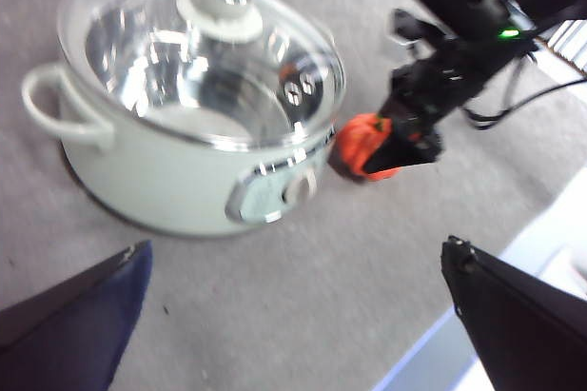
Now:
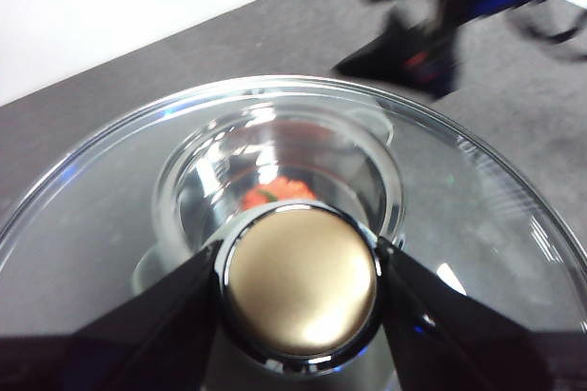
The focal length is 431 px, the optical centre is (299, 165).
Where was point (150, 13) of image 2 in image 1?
out of view
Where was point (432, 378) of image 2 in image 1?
on the gripper
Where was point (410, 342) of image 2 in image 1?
on the gripper
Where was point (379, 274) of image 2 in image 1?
moved
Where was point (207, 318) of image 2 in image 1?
on the gripper
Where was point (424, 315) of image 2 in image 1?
on the gripper
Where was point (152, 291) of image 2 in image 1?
on the gripper
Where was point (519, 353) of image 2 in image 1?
on the gripper
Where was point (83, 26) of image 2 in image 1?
out of view
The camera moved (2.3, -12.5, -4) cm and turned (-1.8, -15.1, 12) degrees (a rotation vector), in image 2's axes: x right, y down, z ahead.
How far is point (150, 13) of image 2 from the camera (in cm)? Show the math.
In image 1: out of view, so can't triangulate
Depth ≈ 79.4 cm
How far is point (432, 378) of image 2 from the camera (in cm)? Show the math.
In image 1: it moves with the camera, so can't triangulate
Depth ≈ 9.3 cm
